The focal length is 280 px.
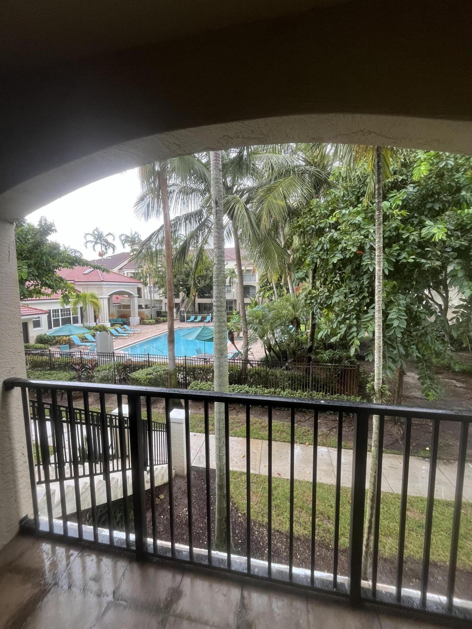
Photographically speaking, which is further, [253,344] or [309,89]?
[253,344]

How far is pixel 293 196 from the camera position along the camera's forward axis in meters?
6.16

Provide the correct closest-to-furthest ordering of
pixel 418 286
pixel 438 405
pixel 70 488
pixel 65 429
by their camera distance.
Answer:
pixel 70 488 → pixel 418 286 → pixel 65 429 → pixel 438 405

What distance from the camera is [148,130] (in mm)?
1119

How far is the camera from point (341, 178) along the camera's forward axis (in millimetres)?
4566

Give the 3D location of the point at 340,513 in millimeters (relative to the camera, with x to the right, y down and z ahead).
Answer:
(1270, 2404, 3371)

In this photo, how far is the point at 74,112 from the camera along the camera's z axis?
3.90 feet

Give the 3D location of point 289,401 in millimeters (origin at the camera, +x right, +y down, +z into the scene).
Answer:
(220, 354, 1137)

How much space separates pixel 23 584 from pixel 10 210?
1747 millimetres

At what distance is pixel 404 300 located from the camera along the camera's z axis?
371cm

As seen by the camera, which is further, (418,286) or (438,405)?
(438,405)

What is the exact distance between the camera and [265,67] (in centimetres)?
103

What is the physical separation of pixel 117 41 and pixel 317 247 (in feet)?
12.3

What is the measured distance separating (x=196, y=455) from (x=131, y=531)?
7.77 feet

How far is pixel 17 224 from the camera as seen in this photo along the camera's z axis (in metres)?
5.18

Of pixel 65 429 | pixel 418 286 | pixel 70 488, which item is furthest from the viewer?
pixel 65 429

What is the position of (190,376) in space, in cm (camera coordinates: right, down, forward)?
(-124, 168, 759)

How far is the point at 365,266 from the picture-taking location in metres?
3.87

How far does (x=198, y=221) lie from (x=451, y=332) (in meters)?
5.93

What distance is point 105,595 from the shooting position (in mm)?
1192

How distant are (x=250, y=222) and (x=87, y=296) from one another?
6.88 metres

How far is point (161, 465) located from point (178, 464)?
0.25 m

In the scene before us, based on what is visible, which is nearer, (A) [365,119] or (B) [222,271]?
(A) [365,119]
